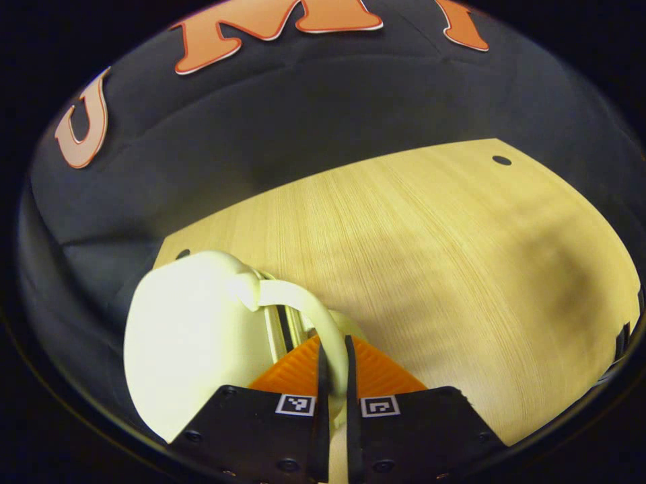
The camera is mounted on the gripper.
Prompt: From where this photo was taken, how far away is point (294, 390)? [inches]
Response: It's 3.0 inches away.

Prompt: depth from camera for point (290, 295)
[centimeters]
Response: Somewhere near 15.3 centimeters.

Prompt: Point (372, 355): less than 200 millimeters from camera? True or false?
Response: true

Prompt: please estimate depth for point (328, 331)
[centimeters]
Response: I'd say 12.5 centimeters.

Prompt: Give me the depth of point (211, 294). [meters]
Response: That's 0.151 meters.

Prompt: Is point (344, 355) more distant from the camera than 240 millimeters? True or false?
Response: false

